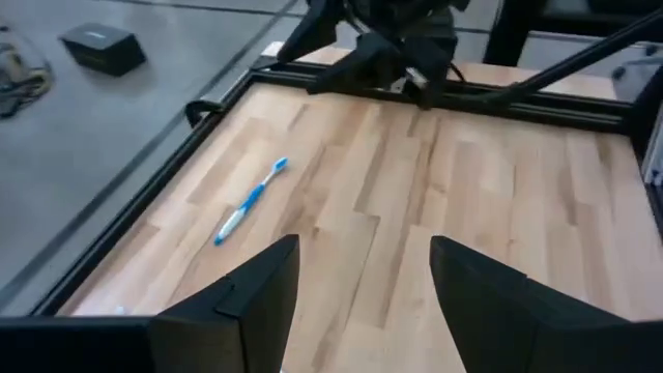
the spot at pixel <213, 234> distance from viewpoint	49 cm.
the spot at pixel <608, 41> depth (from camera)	48 cm.
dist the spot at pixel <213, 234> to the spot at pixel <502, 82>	62 cm.
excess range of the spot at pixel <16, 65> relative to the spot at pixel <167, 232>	201 cm.
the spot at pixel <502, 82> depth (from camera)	67 cm.
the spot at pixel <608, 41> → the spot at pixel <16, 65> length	353 cm.
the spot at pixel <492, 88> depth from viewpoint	64 cm.
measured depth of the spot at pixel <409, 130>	61 cm.
